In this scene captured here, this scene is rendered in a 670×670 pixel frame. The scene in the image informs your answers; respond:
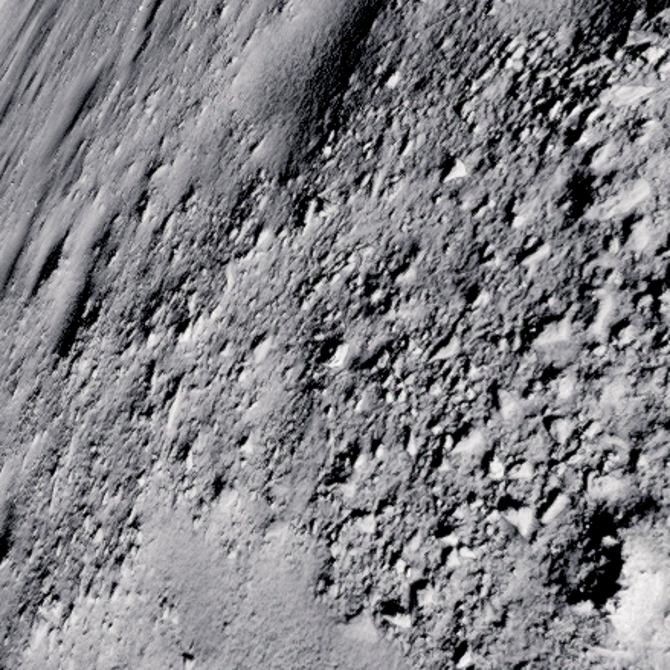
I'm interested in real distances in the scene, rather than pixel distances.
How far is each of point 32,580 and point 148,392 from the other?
3.95 ft

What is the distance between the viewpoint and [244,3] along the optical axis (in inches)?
104

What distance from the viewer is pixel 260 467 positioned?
1580 millimetres

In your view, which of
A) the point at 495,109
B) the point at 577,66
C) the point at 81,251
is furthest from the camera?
the point at 81,251

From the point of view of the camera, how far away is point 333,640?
4.12ft

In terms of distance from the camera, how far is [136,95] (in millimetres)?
3502

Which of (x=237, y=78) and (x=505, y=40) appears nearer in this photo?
(x=505, y=40)

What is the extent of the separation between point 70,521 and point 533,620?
2154mm

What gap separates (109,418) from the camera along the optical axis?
236 cm

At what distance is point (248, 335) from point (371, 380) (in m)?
0.61

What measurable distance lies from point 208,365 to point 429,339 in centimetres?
98

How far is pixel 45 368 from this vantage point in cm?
315

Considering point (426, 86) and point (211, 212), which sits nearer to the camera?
point (426, 86)

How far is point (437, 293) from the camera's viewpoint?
131cm

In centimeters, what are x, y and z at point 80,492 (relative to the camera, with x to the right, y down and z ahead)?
(-124, 76, 235)

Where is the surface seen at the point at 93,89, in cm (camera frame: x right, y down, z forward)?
(-235, -239, 449)

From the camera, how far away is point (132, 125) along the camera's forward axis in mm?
3353

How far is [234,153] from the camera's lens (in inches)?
87.8

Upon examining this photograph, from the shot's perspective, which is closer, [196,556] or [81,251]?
[196,556]

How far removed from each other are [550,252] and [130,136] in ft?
10.3

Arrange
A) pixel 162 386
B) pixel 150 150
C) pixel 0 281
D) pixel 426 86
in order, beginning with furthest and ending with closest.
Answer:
pixel 0 281
pixel 150 150
pixel 162 386
pixel 426 86

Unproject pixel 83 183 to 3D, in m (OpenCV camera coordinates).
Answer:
(-2.02, -1.21, 3.74)

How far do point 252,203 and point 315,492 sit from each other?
120 cm
